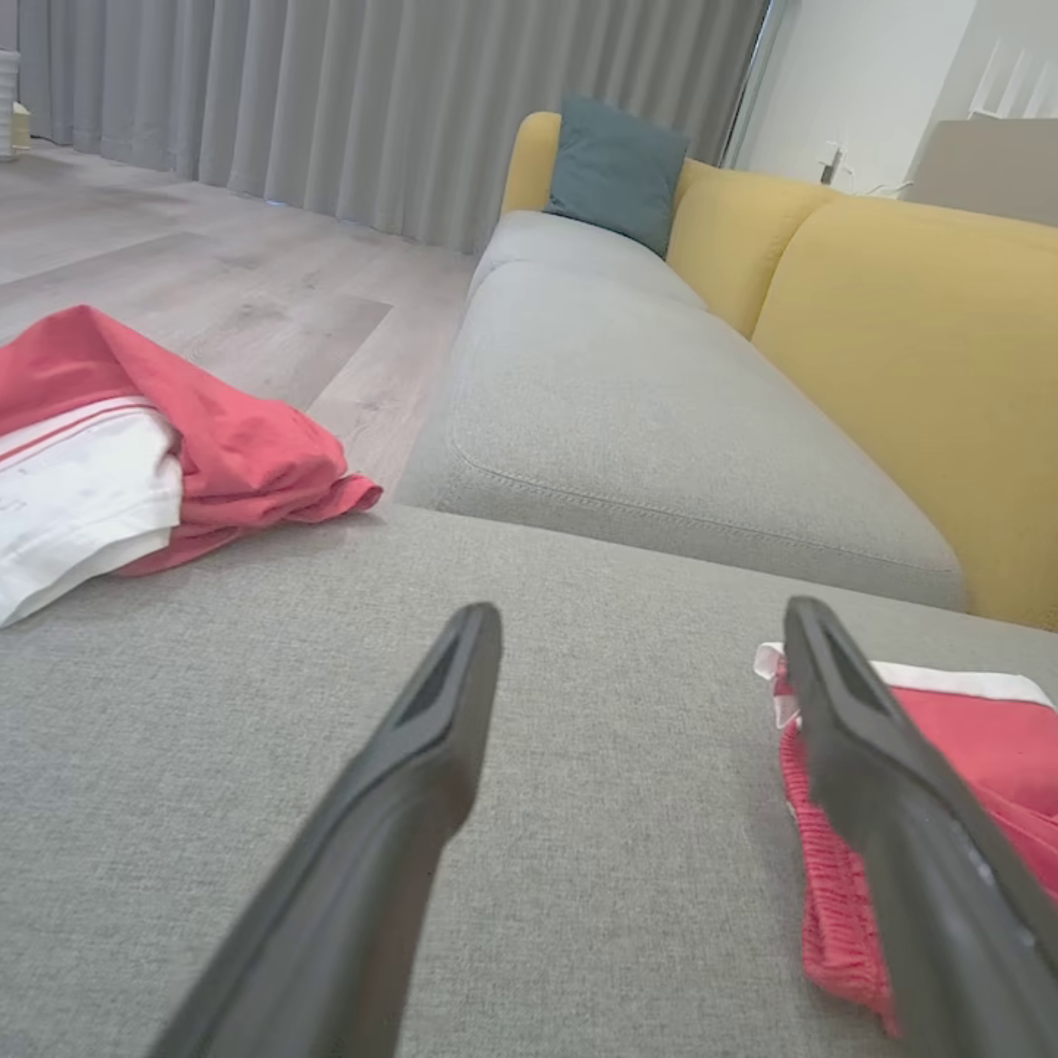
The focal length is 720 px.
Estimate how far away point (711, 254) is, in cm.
202.1
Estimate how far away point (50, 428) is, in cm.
31.2
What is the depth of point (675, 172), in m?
2.562
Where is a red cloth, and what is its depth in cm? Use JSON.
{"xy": [262, 460], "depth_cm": 34.1}
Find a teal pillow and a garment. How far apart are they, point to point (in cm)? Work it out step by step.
Teal pillow: at (620, 152), depth ≈ 247.8 cm
Garment: at (986, 717), depth ≈ 28.7 cm
Offset across the image ≈ 150.2 cm
Depth offset = 247.8 − 28.7 = 219.1 cm
Total distance = √(offset across the image² + depth offset²) = √(150.2² + 219.1²) = 265.6 cm
